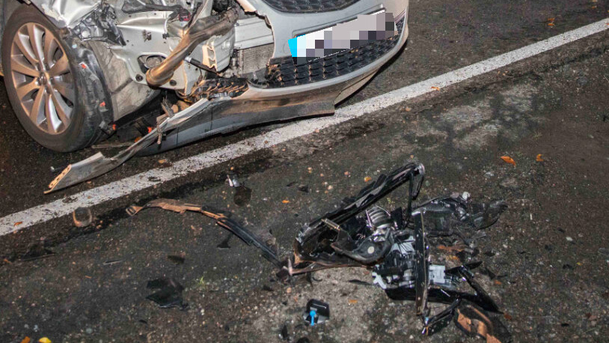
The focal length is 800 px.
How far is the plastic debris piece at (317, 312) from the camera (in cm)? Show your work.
Edges: (313, 298), (313, 325)
True span ≈ 9.7 cm
Apparent span = 325 - 298 = 27 px
Depth = focal length * true span / apparent span = 800 * 9.7 / 27 = 287.4 cm
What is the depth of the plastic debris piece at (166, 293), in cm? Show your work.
Edges: (146, 297), (182, 297)
True span ≈ 13.6 cm
Apparent span = 182 - 146 = 36 px
Depth = focal length * true span / apparent span = 800 * 13.6 / 36 = 302.2 cm
